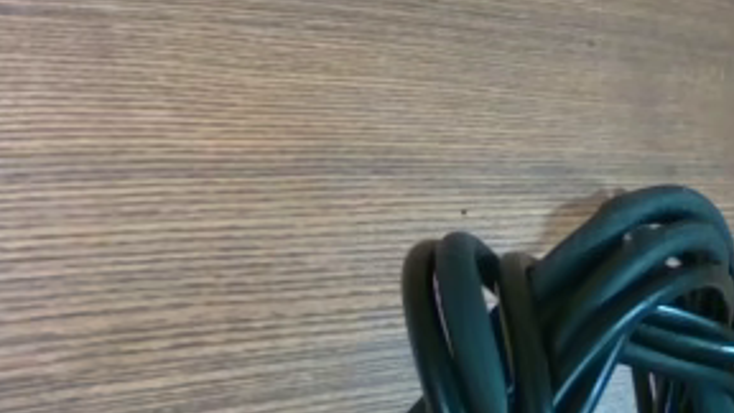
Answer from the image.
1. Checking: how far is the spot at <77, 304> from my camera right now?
0.239 meters.
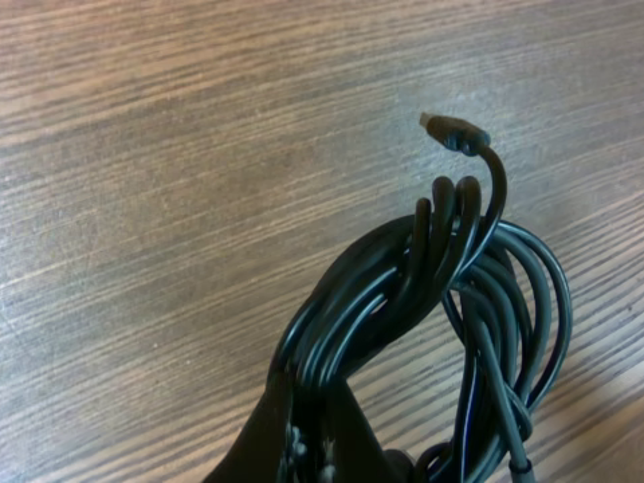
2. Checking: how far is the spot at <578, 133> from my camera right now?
0.243 meters.
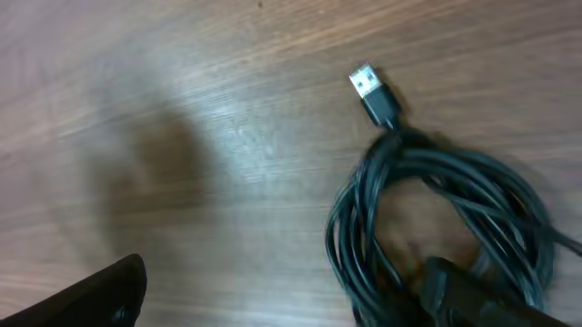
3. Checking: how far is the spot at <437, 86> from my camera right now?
0.139 meters.
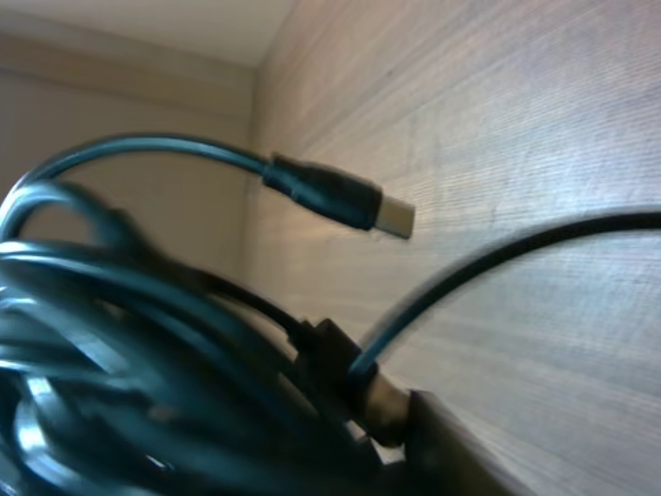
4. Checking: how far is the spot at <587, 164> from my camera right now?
0.227 meters.
